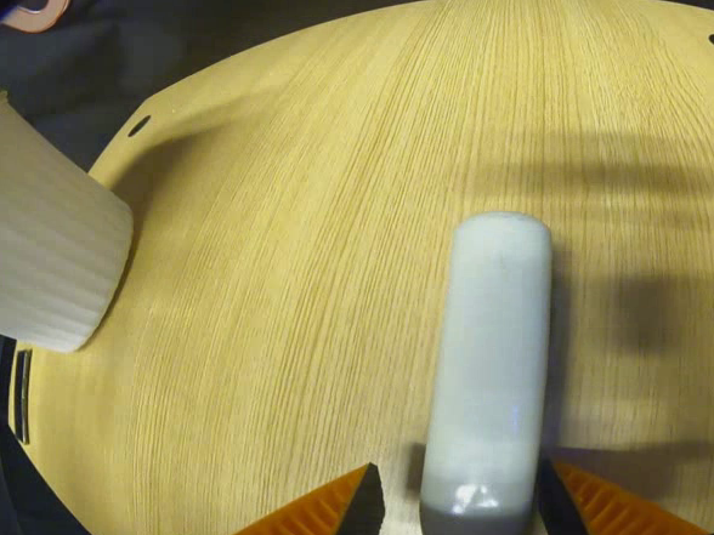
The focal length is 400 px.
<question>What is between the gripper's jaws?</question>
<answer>A smooth white cylinder-shaped object is between the jaws.</answer>
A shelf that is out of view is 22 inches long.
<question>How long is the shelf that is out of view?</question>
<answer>The shelf is 22 inches long.</answer>
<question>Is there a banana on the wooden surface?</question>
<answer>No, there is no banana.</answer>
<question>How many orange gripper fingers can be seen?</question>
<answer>Two orange gripper fingers can be seen.</answer>
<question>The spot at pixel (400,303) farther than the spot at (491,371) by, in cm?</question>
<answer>6.9 centimetres</answer>
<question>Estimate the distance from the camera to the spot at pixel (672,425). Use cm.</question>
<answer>10.0 centimetres</answer>
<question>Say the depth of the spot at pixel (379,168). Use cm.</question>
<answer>22.0 centimetres</answer>
